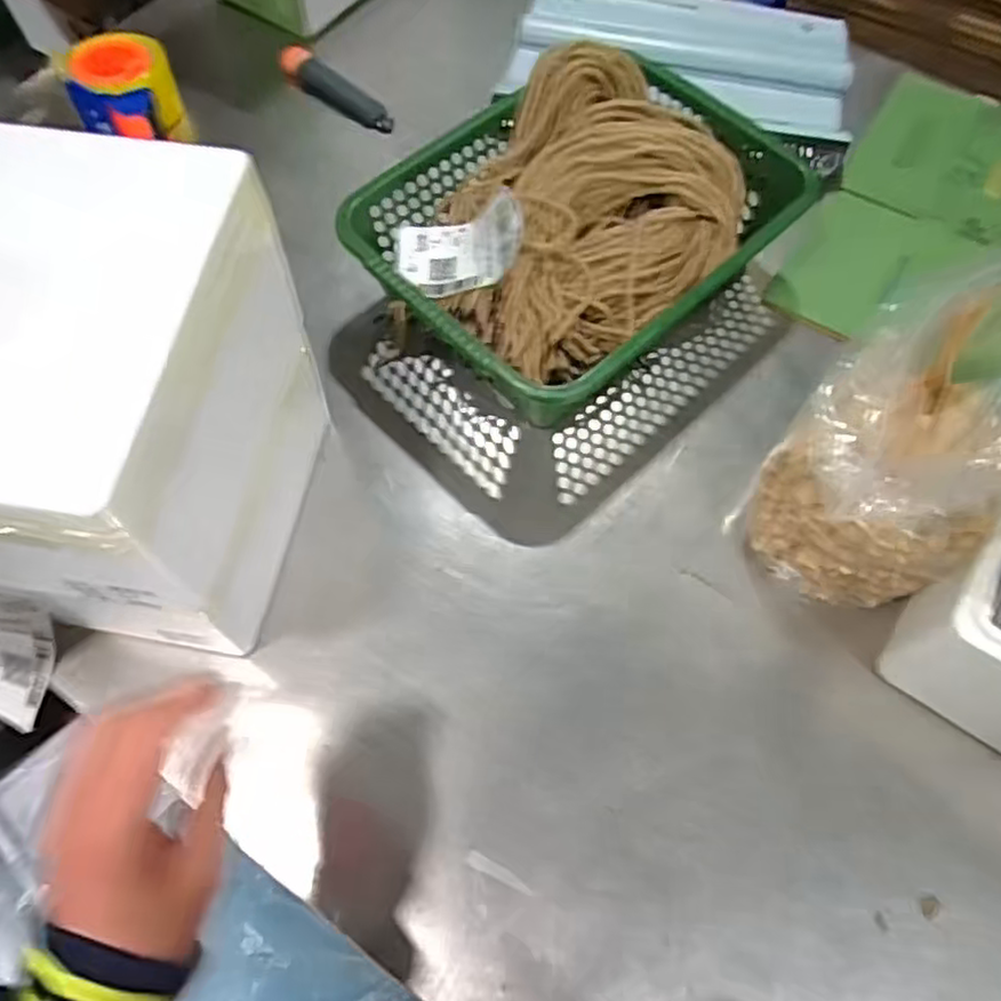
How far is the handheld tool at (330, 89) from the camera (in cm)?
84.9
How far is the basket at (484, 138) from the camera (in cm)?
70.5
